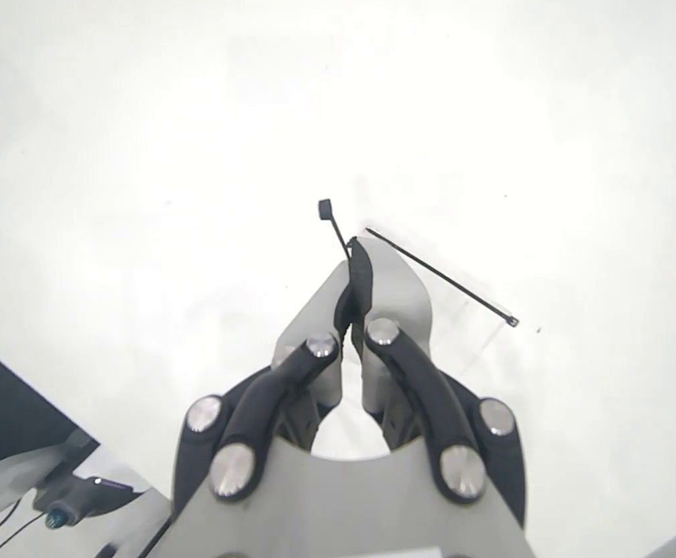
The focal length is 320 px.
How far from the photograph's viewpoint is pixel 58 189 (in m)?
0.205

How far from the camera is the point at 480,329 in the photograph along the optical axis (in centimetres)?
19.7

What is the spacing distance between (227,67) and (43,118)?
0.125m

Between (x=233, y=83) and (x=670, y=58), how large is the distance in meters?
0.247

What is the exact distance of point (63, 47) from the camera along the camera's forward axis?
0.186m

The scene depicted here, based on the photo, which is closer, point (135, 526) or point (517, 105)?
point (517, 105)

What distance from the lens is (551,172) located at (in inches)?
6.62

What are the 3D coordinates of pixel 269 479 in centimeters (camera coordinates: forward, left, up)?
(6.5, 1.4, -4.1)

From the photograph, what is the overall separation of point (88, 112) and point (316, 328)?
0.705ft

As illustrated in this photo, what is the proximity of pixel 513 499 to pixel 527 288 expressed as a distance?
0.160 meters

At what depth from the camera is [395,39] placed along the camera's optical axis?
6.40 inches

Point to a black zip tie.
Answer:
(333, 226)

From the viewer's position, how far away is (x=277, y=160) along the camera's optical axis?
0.613 feet

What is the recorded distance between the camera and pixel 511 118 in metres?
0.164

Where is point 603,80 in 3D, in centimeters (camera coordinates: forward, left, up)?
(15.3, -14.9, 11.1)

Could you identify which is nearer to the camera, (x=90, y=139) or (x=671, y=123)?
(x=671, y=123)

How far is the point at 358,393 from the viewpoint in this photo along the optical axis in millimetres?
214
